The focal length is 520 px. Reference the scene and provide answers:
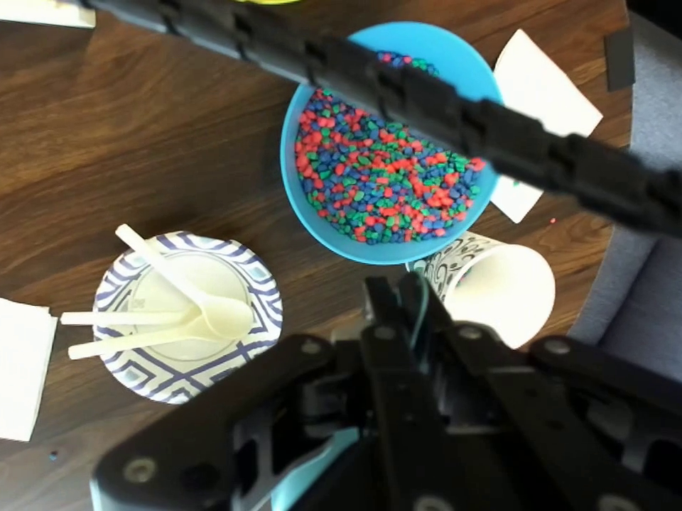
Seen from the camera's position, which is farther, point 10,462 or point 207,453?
point 10,462

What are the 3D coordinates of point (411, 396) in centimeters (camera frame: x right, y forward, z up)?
(1.3, 9.7, -2.6)

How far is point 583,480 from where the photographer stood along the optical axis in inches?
3.00

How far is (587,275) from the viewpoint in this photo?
555 mm

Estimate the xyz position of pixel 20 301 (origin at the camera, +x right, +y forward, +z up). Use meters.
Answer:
(-0.262, 0.407, -0.038)

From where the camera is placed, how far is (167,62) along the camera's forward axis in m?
0.381

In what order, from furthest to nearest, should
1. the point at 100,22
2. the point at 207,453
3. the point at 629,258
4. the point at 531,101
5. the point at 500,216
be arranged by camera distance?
the point at 629,258 → the point at 500,216 → the point at 531,101 → the point at 100,22 → the point at 207,453

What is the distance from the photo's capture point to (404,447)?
82 mm

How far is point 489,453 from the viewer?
92 millimetres

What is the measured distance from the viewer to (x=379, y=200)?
411 mm

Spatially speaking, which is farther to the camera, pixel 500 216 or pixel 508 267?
pixel 500 216

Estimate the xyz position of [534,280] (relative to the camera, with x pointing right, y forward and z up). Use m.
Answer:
(0.142, 0.397, -0.019)

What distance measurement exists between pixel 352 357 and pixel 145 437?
0.053 m

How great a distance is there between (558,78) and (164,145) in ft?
1.117

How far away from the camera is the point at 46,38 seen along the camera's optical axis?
353mm

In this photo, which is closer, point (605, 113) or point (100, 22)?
point (100, 22)

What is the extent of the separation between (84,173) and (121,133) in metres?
0.042

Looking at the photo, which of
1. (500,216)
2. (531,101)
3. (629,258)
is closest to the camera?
(531,101)

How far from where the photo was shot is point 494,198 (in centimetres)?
49.0

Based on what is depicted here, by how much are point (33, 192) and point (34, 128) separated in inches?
1.91

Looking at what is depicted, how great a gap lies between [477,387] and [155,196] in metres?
0.359

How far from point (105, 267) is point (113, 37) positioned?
0.584ft

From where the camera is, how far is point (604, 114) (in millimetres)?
498
